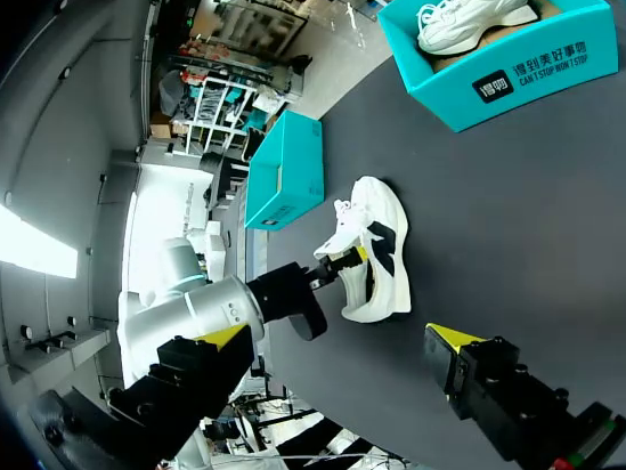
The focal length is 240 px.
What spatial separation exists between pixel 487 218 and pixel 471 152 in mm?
116

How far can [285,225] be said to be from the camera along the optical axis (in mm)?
906

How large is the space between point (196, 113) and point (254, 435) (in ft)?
13.98

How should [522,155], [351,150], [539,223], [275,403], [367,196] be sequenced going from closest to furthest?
[539,223] → [522,155] → [367,196] → [351,150] → [275,403]

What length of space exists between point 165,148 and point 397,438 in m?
5.70

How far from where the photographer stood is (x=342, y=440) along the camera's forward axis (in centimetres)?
147.2

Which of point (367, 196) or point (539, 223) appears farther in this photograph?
point (367, 196)

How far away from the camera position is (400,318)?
41.4 cm

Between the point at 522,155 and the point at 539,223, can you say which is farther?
the point at 522,155

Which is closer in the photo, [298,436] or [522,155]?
[522,155]

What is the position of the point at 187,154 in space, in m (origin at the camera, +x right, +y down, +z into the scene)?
(-2.684, -1.684, 4.375)

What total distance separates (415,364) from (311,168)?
0.58m

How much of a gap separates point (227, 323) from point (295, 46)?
17.120 ft

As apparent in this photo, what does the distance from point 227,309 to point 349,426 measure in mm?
517

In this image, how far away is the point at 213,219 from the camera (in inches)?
171.66

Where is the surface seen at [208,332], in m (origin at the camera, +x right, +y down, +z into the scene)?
(-0.124, 0.111, 0.243)

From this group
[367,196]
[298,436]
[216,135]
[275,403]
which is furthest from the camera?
[216,135]

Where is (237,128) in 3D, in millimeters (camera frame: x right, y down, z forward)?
(-1408, -1927, 3918)

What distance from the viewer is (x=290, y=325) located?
2.688 feet

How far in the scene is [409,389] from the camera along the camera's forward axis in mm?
364

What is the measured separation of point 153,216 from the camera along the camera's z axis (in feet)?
13.38

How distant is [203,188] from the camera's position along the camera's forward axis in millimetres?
4544

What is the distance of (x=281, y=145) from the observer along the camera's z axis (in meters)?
0.89
